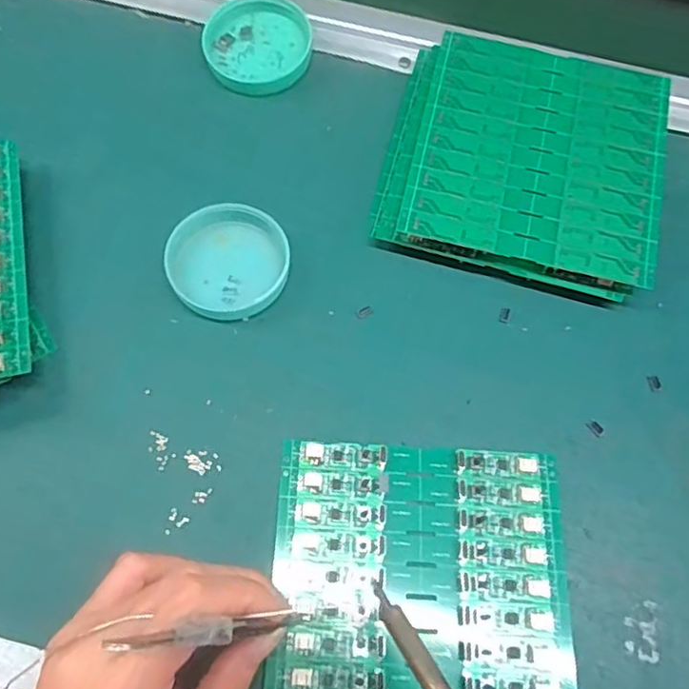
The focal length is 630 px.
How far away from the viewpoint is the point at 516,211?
340 mm

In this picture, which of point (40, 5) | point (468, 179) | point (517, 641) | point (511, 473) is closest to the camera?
point (517, 641)

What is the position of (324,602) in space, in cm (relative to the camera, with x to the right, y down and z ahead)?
(-0.9, 11.6, 28.2)

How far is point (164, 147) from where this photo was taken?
0.373 meters

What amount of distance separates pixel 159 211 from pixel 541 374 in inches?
9.04

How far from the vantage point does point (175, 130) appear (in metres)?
0.378

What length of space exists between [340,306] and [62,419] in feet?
0.500

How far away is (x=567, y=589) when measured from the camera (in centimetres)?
29.3

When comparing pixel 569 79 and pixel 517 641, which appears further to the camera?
pixel 569 79

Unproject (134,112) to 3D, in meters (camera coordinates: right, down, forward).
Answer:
(-0.127, -0.141, 0.382)

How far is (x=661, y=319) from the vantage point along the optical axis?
34.9 cm

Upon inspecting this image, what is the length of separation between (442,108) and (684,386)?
20.1cm

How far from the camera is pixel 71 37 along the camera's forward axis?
1.309ft

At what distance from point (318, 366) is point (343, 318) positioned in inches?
1.20

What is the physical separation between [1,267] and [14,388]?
0.200 feet

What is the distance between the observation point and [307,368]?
1.074 feet

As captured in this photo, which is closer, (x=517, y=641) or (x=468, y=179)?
(x=517, y=641)

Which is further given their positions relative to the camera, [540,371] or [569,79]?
[569,79]

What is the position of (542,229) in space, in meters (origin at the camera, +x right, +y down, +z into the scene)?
(0.105, -0.061, 0.338)

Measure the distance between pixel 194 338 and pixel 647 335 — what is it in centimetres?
24.3

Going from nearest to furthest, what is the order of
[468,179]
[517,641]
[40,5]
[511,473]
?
[517,641], [511,473], [468,179], [40,5]

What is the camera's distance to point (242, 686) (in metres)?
0.239

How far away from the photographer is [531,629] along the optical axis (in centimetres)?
28.2
